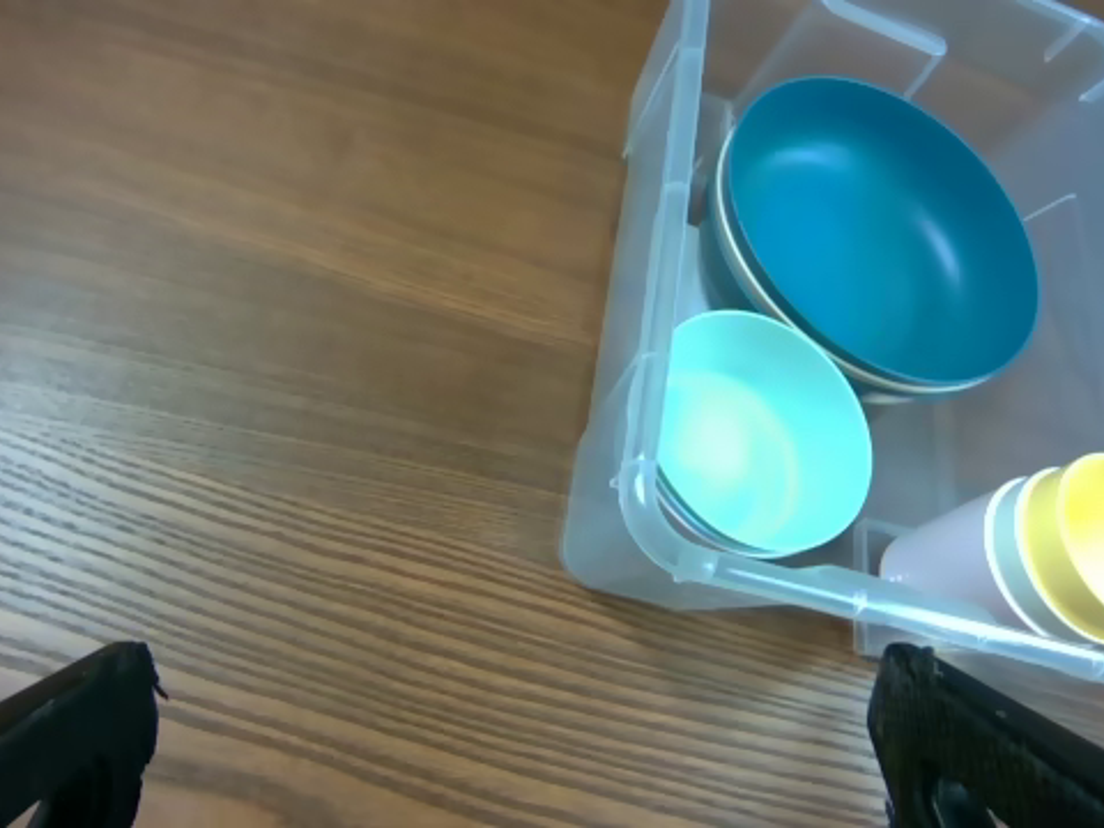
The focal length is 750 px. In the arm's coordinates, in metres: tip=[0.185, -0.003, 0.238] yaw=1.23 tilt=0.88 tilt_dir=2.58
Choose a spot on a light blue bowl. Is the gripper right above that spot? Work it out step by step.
Light blue bowl: pixel (764, 435)
Spot straight below the gripper: (371, 711)
Gap right in the picture ≈ 0.193 m
Gap up in the picture ≈ 0.137 m
Picture right, in the arm's axes = (cos(yaw), sin(yaw)) = (cos(1.23), sin(1.23)) = (0.334, 0.942)
Picture up, in the arm's axes = (-sin(yaw), cos(yaw)) = (-0.942, 0.334)
Move = gap right · picture right + gap up · picture up = 0.193 · (0.334, 0.942) + 0.137 · (-0.942, 0.334) = (-0.065, 0.228) m
New position = tip + move = (0.185, -0.003) + (-0.065, 0.228) = (0.120, 0.225) m
Distance to move = √((-0.065)² + 0.228²) = 0.237 m
Lined up (within 0.02 m)? 0.237 ≥ 0.02, so no
